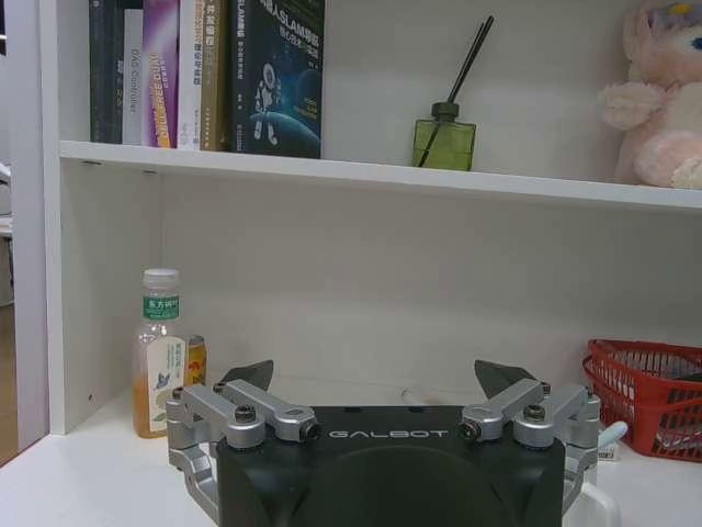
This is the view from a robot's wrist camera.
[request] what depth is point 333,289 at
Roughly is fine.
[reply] About 72 centimeters
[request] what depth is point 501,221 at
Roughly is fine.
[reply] About 69 centimeters
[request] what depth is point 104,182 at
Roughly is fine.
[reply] About 55 centimeters
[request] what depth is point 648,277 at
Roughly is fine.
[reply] About 70 centimeters
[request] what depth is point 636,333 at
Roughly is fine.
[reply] About 71 centimeters
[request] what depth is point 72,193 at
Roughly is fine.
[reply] About 49 centimeters
